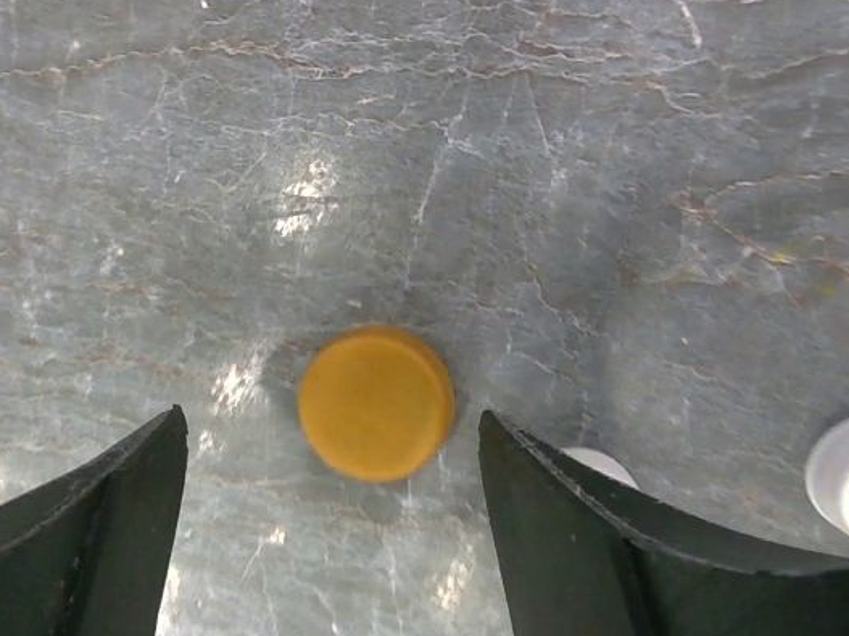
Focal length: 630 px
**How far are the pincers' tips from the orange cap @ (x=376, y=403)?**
Something like 1.7 centimetres.

